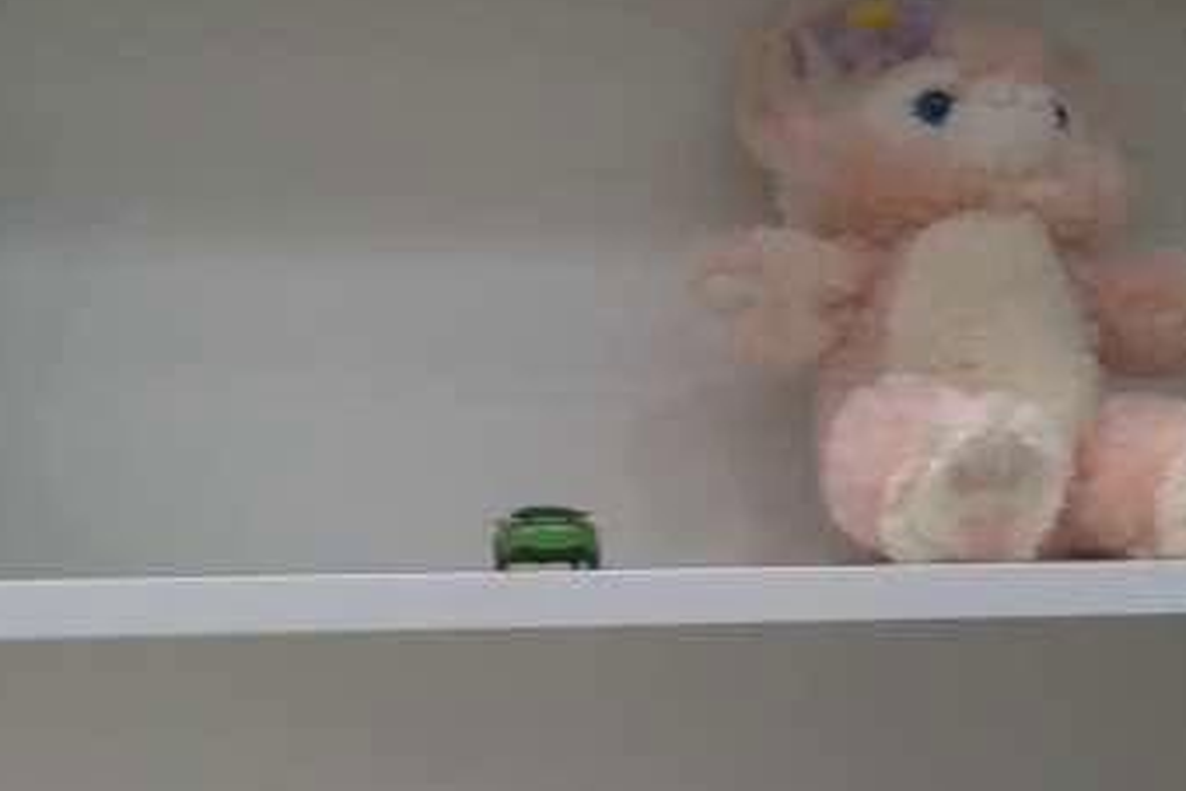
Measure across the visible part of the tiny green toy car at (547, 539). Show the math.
Physical span ≈ 3.8 cm
Edges: (495, 539), (596, 539)
Span in the image = 596 − 495 = 101 px
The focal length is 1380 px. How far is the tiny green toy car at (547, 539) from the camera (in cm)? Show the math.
Depth = focal length × physical span / span in the image = 1380 × 3.8 / 101 = 51.9 cm
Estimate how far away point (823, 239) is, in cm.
60.0
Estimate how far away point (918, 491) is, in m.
0.493
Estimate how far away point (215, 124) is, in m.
0.661
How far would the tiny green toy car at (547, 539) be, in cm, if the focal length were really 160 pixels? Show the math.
Depth = focal length × physical span / span in the image = 160 × 3.8 / 101 = 6.0 cm
